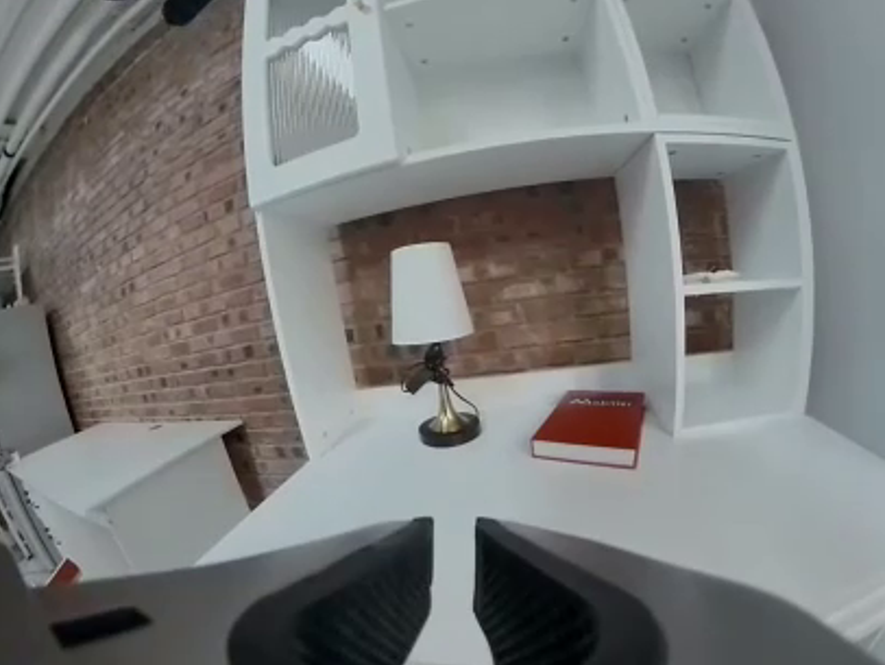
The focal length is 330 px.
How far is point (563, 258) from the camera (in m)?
0.757
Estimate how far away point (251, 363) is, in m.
0.975
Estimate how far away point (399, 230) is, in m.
0.807
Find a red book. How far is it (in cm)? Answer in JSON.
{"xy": [591, 426], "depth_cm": 53.7}
